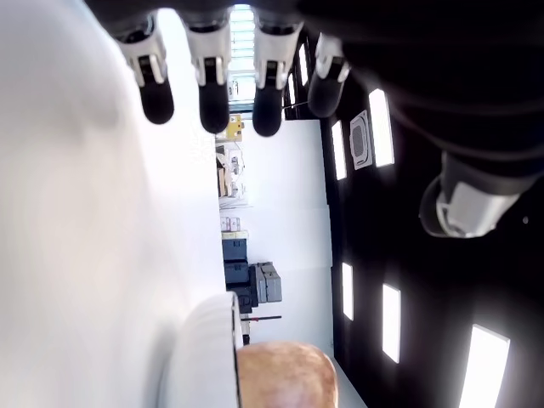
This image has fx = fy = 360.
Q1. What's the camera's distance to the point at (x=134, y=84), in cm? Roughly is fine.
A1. 14 cm.

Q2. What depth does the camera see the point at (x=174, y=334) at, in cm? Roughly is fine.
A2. 19 cm.

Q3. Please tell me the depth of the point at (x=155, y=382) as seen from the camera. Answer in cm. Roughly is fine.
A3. 14 cm.

